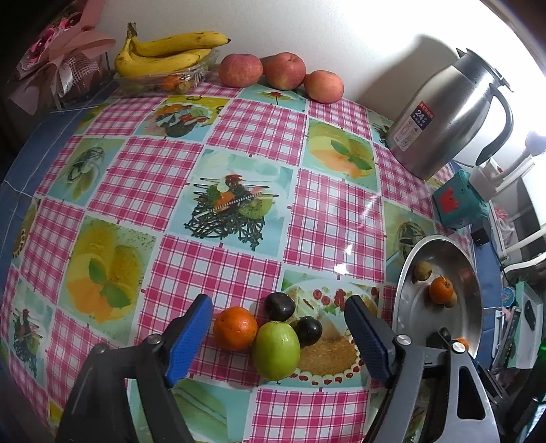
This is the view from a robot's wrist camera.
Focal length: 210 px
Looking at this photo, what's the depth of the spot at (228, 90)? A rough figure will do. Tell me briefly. Depth: 288 mm.
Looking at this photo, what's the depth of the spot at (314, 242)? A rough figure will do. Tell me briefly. Depth: 214 mm.
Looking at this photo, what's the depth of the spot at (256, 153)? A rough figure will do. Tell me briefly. Depth: 239 mm.
